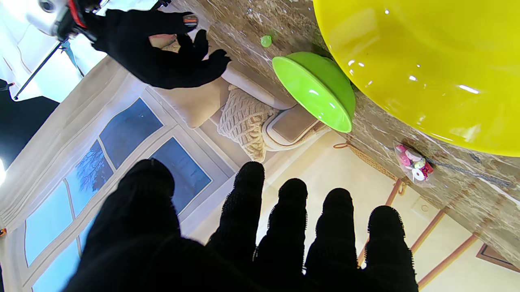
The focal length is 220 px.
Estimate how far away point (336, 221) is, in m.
0.109
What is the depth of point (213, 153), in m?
0.644
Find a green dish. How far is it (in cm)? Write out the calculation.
Pixel: (313, 78)
Opposite edges: (288, 54), (352, 118)
Span in pixels = √((352 − 288)² + (118 − 54)²) = 91 px
Real span ≈ 11.0 cm
Depth = focal length × real span / span in pixels = 220 × 11.0 / 91 = 26.6 cm
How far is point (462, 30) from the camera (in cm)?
12.7
